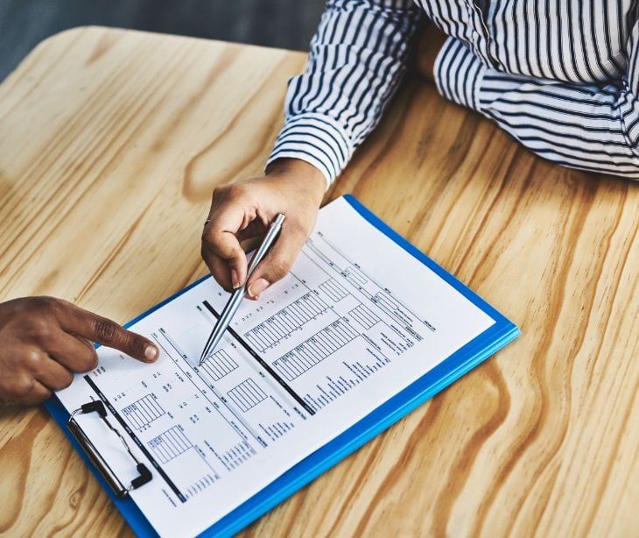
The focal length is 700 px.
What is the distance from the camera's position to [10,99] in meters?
1.00

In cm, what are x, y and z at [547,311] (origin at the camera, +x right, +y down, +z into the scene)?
(23, 4, 69)

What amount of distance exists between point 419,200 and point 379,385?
27 centimetres

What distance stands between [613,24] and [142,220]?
0.57m

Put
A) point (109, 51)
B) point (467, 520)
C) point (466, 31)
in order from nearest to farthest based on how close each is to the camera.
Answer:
point (467, 520)
point (466, 31)
point (109, 51)

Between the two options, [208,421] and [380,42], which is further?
[380,42]

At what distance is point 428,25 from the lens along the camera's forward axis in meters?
1.00

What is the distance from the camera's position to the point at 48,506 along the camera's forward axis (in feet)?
1.98

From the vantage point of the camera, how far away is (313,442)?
0.60m

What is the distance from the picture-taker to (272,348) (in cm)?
68

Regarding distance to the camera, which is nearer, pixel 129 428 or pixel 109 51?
pixel 129 428

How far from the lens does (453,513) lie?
1.86 ft

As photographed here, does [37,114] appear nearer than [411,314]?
No

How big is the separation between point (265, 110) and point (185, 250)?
0.26 meters

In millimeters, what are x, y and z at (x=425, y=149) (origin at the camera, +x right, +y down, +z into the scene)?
(134, -151, 877)

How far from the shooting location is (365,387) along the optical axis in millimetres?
635

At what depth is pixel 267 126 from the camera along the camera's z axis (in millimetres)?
939

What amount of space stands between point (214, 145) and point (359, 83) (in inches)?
8.3

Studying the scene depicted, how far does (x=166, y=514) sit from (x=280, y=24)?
6.45 ft

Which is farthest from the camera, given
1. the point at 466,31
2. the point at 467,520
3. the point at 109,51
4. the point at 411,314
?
the point at 109,51

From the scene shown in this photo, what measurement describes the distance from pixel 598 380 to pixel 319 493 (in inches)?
10.7

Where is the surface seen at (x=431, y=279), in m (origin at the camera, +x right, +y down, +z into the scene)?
(0.12, 0.01, 0.72)

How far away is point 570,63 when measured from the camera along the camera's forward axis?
0.79m
